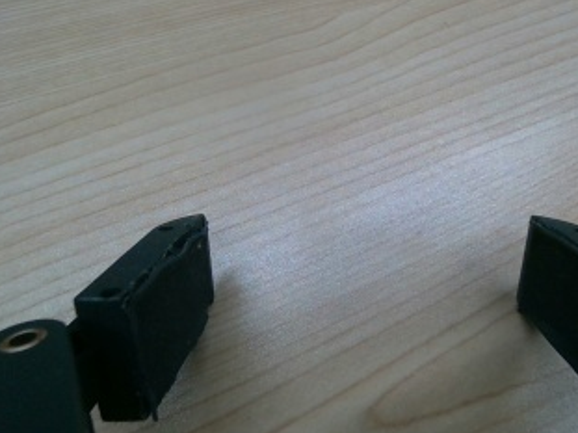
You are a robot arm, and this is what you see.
nearer to lens (the spot at pixel column 140, row 101 / the spot at pixel column 502, row 381): spot at pixel column 502, row 381
nearer to lens (the spot at pixel column 210, row 363 / the spot at pixel column 311, row 78): spot at pixel column 210, row 363
real distance the spot at pixel column 311, row 78 to the spot at pixel column 502, row 381 (millimeters): 107
the spot at pixel column 210, row 363–the spot at pixel column 140, row 101 distance (millimeters): 90
viewer distance to the spot at pixel column 569, row 69 (millimeters): 133
depth to the spot at pixel column 125, row 90 (millimeters): 142
sensor-to-spot at pixel column 45, row 171 distance (millimeters): 128
